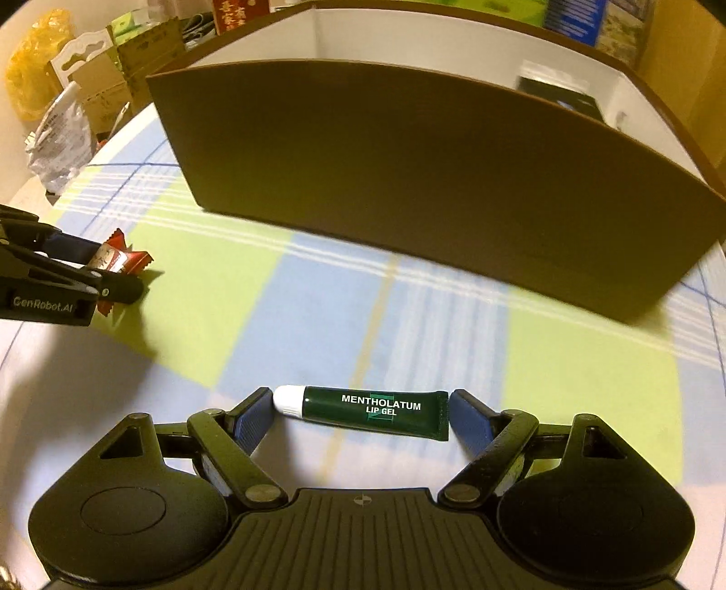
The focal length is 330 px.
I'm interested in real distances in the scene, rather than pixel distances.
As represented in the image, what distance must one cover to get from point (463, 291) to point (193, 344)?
159 millimetres

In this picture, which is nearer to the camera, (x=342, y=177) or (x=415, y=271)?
(x=342, y=177)

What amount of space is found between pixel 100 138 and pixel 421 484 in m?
1.29

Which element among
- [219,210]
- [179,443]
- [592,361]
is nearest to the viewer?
[179,443]

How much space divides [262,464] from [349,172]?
0.15m

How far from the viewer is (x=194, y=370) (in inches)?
6.64

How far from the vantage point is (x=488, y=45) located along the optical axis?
0.790 feet

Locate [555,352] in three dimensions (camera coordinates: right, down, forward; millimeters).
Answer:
(111, 21, 172)

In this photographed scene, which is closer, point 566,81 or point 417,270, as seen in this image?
point 417,270

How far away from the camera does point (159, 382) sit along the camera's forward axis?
6.47 inches

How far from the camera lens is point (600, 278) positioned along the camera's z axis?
0.522ft

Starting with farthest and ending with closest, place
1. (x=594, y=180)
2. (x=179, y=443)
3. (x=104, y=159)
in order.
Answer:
(x=104, y=159), (x=594, y=180), (x=179, y=443)

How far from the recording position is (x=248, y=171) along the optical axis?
18.4cm

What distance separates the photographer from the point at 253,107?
14.1 cm

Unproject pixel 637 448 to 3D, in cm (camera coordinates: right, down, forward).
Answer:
(16.2, 7.8, 13.8)

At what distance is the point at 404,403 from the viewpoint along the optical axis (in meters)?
0.14

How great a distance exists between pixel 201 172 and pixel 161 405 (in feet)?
0.49

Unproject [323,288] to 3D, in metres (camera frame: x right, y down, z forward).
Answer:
(-0.022, -0.015, 0.196)

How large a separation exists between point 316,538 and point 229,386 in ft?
0.44

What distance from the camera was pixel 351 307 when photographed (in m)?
0.19

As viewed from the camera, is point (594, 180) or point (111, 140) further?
point (111, 140)

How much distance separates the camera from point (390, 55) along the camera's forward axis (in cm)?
28.7

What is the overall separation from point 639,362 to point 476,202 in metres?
0.15
